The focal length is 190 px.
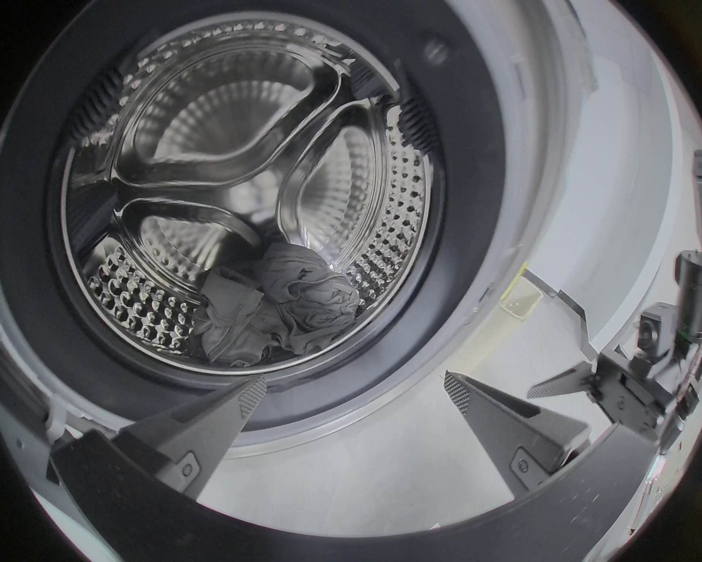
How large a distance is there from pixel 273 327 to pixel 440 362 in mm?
225

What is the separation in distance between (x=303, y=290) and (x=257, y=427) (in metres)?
0.19

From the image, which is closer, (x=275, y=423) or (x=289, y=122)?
(x=275, y=423)

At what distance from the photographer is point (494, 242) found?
103 mm

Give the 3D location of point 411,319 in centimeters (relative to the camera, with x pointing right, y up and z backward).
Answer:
(6.4, -4.1, -19.3)

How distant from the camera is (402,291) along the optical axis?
20.2 cm

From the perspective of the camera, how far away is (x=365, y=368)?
209mm

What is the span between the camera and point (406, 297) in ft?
0.65

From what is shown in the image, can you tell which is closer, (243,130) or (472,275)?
(472,275)

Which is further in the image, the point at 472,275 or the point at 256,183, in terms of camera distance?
the point at 256,183

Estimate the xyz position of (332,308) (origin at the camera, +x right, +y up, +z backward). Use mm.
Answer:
(-27, -42, -286)

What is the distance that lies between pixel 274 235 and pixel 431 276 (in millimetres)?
259

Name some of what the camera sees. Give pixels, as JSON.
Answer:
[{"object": "drum", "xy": [218, 111]}]

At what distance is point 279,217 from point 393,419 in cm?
57.1

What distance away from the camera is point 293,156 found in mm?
254

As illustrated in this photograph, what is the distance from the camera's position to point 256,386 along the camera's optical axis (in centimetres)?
8.8

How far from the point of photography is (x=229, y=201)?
0.25 m

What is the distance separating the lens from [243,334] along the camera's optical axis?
0.21m
